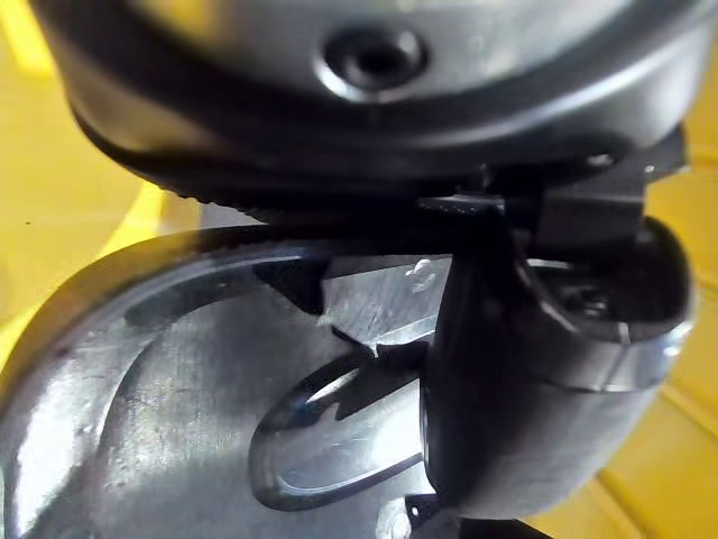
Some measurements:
The range from the camera to the point at (57, 339) is 2.3 inches.
The estimated depth of the point at (72, 501) from the camera is 2.9 inches.
Measured from the camera, the point at (113, 325) is 2.6 inches away.
Comparing how far the point at (656, 62) and the point at (63, 405) are from the camera, the nearer is the point at (656, 62).
In this image, the depth of the point at (479, 393) is roughly 2.5 inches.
The camera is separated from the point at (509, 505) by 2.9 inches.
